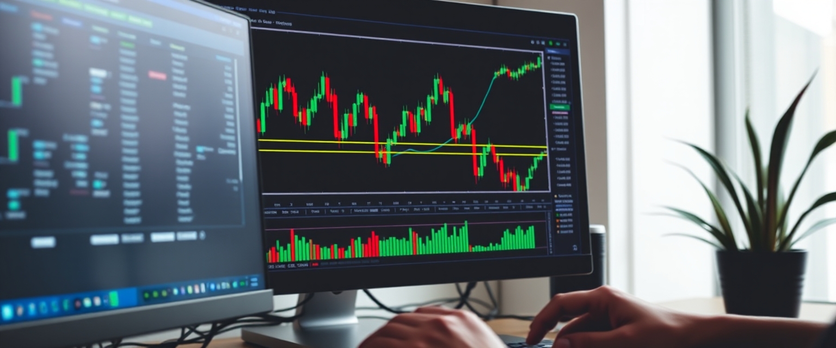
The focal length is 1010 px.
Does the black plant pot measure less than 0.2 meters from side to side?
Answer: yep
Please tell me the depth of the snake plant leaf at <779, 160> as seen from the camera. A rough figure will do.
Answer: around 1.6 meters
